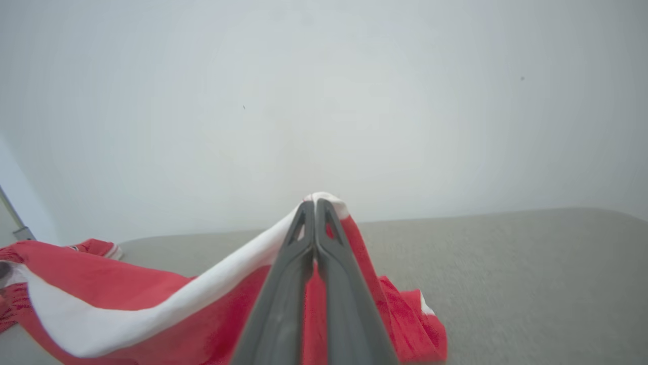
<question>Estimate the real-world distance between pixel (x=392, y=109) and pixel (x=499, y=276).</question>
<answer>Approximately 15.8 inches.</answer>
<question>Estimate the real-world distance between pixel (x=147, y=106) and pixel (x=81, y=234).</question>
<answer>Approximately 25.7 inches.</answer>
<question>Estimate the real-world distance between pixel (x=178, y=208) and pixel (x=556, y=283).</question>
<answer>Approximately 34.9 inches.</answer>
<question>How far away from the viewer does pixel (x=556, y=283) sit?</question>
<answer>10.2 inches from the camera.</answer>
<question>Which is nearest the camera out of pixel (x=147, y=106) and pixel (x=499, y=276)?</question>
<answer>Pixel (x=499, y=276) is closest.</answer>
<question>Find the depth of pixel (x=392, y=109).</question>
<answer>21.7 inches, roughly.</answer>
